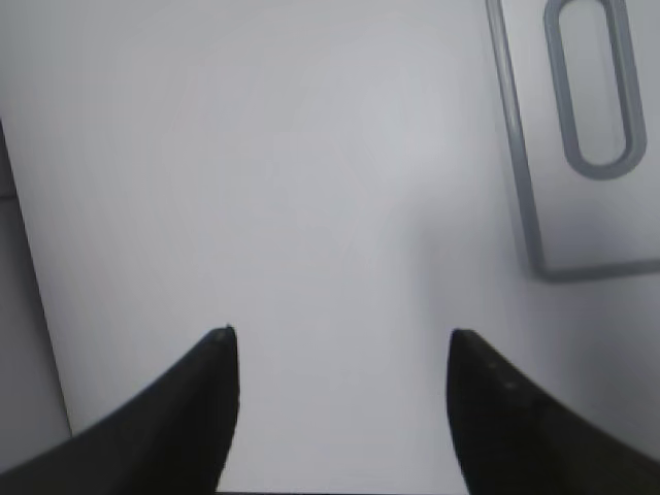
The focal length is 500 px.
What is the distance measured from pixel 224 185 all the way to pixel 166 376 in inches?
10.84

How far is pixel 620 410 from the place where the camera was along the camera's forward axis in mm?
302

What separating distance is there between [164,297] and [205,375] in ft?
1.015

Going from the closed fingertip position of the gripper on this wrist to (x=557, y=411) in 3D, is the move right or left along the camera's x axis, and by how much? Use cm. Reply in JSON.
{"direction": "right", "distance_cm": 3.4}

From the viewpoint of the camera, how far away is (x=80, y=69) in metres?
0.381

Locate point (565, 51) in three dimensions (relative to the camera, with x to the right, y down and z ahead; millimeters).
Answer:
(129, -101, 284)

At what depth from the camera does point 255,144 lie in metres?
0.347

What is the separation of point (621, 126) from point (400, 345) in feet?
0.603

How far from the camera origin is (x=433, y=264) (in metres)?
0.322

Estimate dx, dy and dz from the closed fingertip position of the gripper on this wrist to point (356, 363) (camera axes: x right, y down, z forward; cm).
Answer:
(1.4, 5.8, 22.8)

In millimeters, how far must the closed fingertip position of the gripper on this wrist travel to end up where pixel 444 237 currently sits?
211

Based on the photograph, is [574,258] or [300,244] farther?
[300,244]

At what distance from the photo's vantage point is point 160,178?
1.226 ft

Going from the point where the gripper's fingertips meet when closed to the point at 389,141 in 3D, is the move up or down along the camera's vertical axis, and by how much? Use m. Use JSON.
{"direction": "up", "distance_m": 0.090}

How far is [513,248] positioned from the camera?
30.7cm

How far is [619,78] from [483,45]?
7.5 centimetres

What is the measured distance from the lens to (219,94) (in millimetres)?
350

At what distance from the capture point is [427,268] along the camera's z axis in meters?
0.324

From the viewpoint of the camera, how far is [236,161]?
1.159 feet

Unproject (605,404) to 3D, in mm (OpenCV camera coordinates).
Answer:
(162, 103, 304)

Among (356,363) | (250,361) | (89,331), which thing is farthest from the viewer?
(89,331)

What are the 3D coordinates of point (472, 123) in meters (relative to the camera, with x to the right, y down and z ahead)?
(0.083, -0.065, 0.303)

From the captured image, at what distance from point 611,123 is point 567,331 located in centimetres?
12.2

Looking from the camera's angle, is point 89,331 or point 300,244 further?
point 89,331

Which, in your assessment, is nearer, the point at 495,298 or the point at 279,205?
the point at 495,298

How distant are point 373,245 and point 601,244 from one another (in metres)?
0.133

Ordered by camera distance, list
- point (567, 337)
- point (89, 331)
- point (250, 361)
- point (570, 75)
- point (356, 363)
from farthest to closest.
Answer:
point (89, 331)
point (250, 361)
point (356, 363)
point (567, 337)
point (570, 75)
